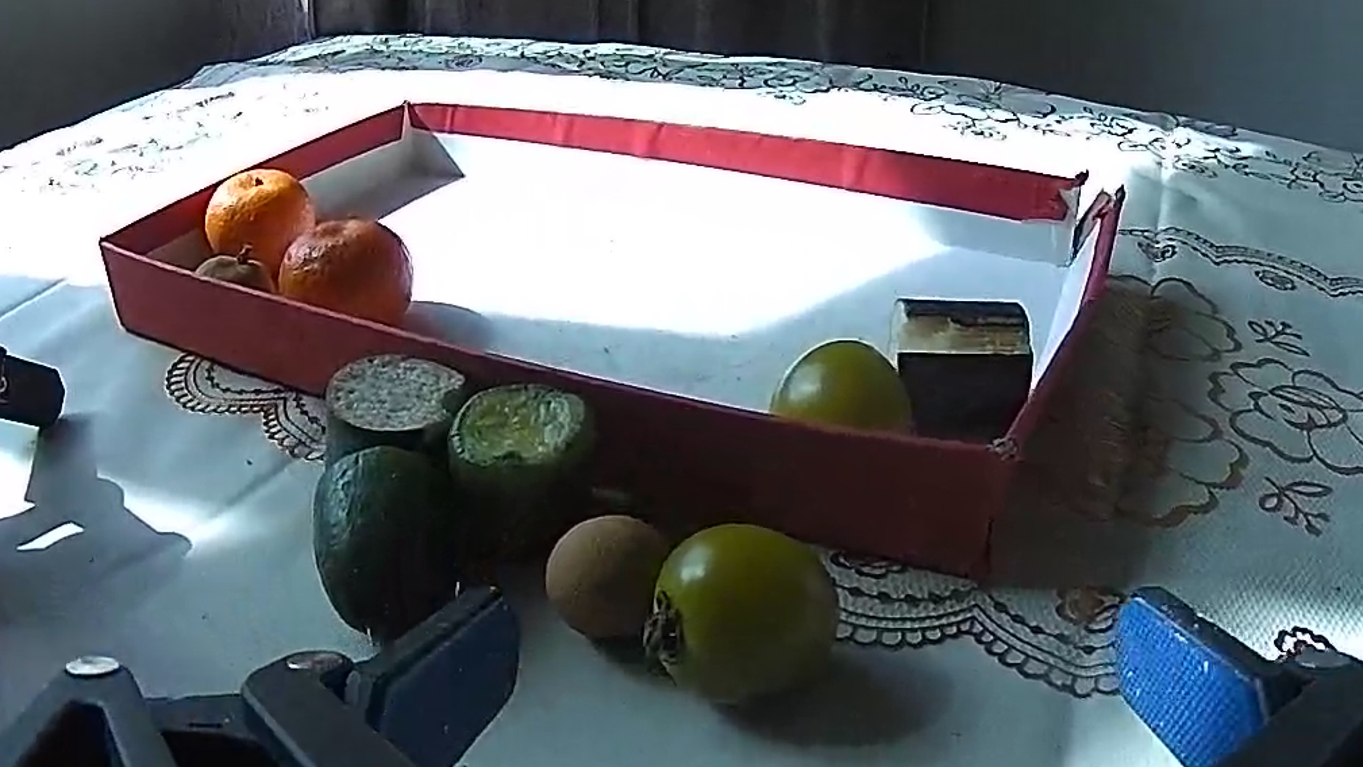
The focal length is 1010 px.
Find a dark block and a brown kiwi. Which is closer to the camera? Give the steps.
Dark block: at (963, 345), depth ≈ 25.8 cm
Brown kiwi: at (608, 574), depth ≈ 19.1 cm
Depths: 19.1 < 25.8
Closer: brown kiwi
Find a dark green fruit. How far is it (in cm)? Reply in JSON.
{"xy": [382, 540], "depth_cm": 19.2}
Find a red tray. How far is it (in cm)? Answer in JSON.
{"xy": [801, 459], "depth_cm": 21.9}
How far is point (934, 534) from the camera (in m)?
0.220
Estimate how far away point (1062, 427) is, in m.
0.277
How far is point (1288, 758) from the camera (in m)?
0.071
